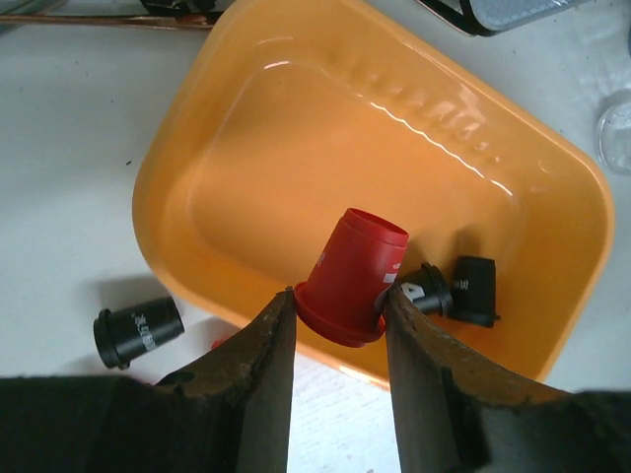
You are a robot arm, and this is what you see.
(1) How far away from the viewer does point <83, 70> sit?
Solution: It's 21.4 centimetres away.
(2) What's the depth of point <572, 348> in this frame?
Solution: Maybe 30.0 centimetres.
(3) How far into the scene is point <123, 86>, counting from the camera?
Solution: That's 21.8 centimetres.
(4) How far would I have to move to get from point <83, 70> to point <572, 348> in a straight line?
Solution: Around 38.7 centimetres.
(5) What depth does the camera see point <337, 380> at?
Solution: I'd estimate 26.4 centimetres.
